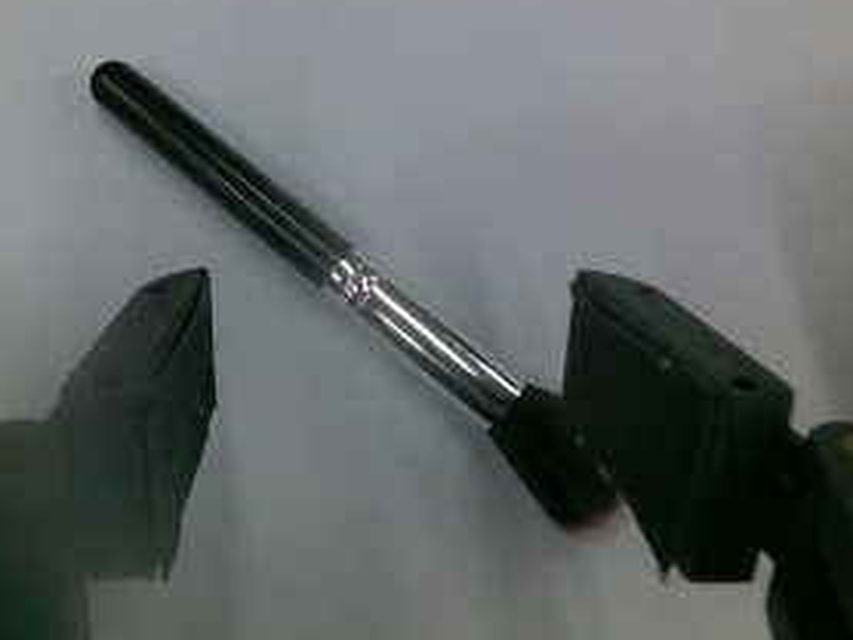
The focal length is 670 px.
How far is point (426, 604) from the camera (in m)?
0.145
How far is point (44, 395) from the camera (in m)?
0.158
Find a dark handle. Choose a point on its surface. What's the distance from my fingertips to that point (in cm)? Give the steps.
Where the fingertips would meet: at (384, 325), depth ≈ 11.2 cm
Dark handle: at (189, 146), depth ≈ 14.9 cm
Ahead = object depth − fingertip depth = 14.9 − 11.2 = 3.7 cm
Right of the fingertips ≈ -4.1 cm
Down from the fingertips ≈ -3.7 cm
Straight-line distance = √(ahead² + right² + down²) = √(3.7² + (-4.1)² + (-3.7)²) = 6.6 cm
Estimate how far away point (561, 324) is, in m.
0.148
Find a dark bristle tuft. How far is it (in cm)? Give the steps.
Position in the image: (534, 435)
Edges: (515, 403), (601, 519)
Span in pixels = √((601 − 515)² + (519 − 403)²) = 144 px
Real span ≈ 2.7 cm
Depth = focal length × real span / span in pixels = 670 × 2.7 / 144 = 12.6 cm
